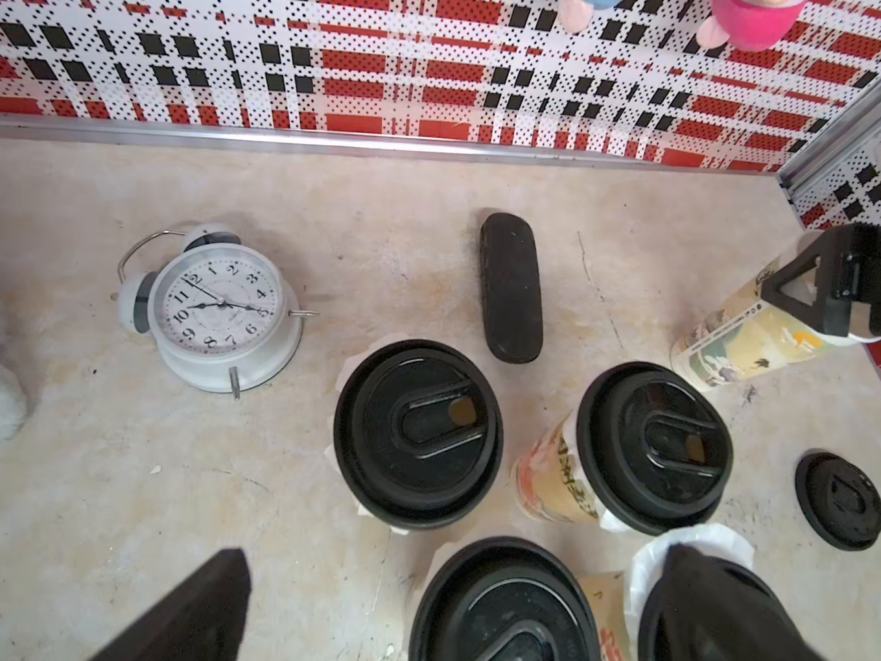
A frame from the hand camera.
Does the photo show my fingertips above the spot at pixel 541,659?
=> Yes.
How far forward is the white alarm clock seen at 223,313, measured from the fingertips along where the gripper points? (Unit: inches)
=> Looks like 10.4 inches.
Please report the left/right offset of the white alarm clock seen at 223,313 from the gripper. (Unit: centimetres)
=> Probably 19.0 centimetres left.
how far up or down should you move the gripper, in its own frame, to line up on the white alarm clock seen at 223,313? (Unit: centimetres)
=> The gripper should go 6.9 centimetres down.
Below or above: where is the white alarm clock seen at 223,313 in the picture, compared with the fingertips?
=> The white alarm clock seen at 223,313 appears above the fingertips in the picture.
